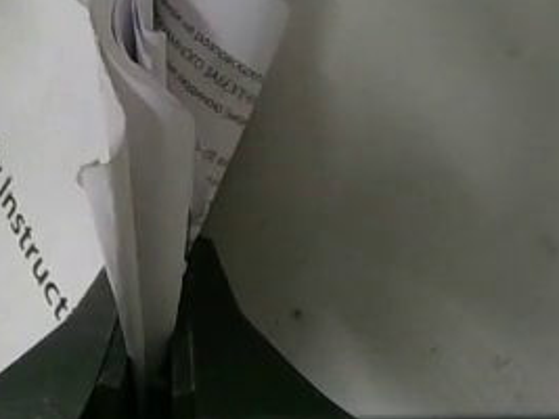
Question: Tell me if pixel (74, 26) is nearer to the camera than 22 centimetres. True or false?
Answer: true

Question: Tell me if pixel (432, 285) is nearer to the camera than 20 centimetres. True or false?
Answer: true

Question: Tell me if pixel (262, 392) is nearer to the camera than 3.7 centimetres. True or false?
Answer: false

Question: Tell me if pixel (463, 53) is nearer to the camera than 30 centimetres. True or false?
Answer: true

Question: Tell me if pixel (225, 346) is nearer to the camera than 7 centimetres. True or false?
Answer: false

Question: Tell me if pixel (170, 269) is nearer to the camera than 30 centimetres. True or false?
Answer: true

